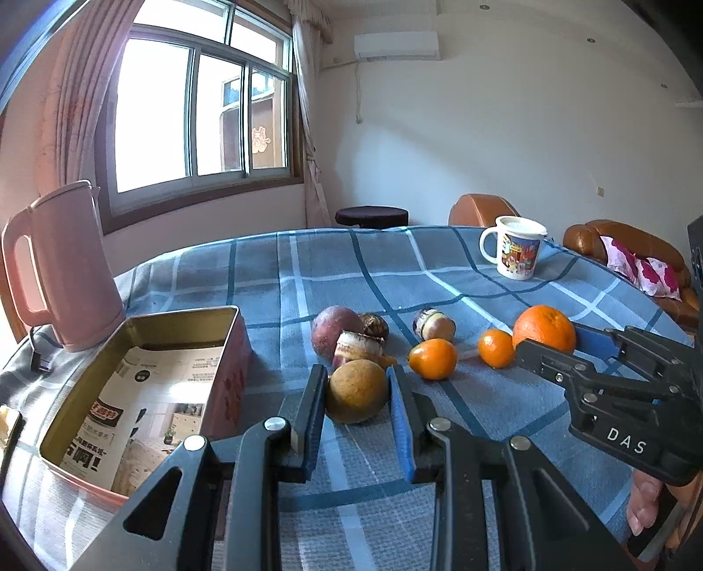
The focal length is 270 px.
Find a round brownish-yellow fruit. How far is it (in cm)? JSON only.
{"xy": [357, 390], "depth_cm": 10.1}
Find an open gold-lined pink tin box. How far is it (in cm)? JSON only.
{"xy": [132, 386], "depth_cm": 18.9}
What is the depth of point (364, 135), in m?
2.24
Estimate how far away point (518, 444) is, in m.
0.06
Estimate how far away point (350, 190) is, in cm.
254.1
